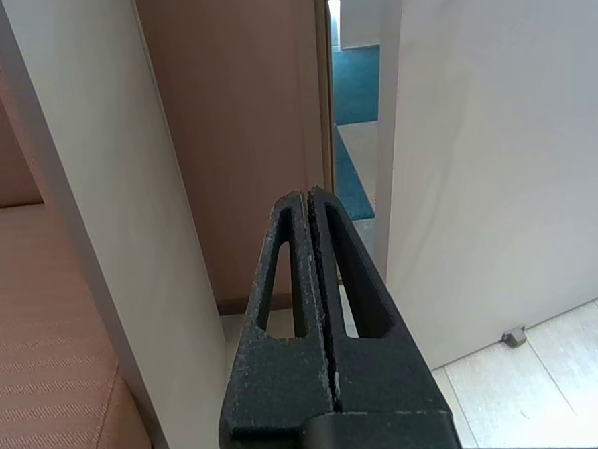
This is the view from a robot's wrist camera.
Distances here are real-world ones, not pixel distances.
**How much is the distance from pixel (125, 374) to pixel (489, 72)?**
It comes to 56.8 centimeters.

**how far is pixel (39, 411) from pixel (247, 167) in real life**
Straight line: 58.8 centimeters.

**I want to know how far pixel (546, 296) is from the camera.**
I'd say 90.8 centimeters.

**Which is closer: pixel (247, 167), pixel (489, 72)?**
Pixel (489, 72) sits closer.

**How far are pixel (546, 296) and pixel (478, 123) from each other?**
Estimated: 47.7 centimeters.

